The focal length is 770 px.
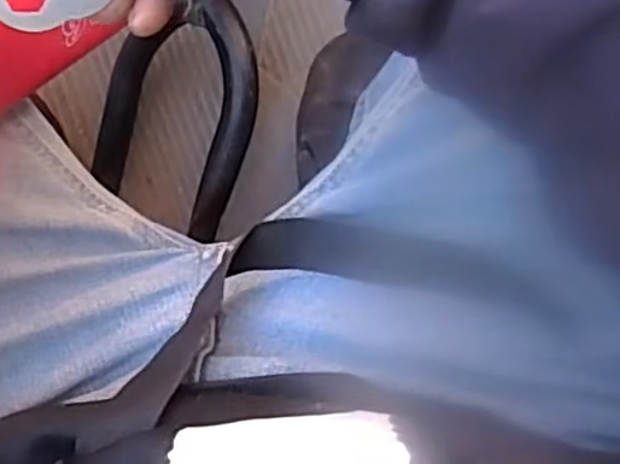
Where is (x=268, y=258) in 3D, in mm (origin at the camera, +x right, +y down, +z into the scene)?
(-20, 10, 331)

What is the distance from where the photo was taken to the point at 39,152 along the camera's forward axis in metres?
0.322

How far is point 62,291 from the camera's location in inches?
12.64

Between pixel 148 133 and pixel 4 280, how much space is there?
0.300 metres

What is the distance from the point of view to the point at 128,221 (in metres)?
0.346

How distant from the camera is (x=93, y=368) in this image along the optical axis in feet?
1.022

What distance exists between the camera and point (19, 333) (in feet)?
0.993

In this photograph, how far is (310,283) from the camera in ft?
1.098

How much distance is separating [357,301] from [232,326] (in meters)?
0.052

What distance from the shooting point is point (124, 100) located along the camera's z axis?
0.547m

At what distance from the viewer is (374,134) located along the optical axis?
336mm

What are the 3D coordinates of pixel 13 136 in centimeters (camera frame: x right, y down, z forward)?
(-12.7, -4.0, 31.3)

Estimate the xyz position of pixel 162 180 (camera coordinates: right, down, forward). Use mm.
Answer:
(-119, -41, 597)

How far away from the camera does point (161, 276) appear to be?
1.100ft
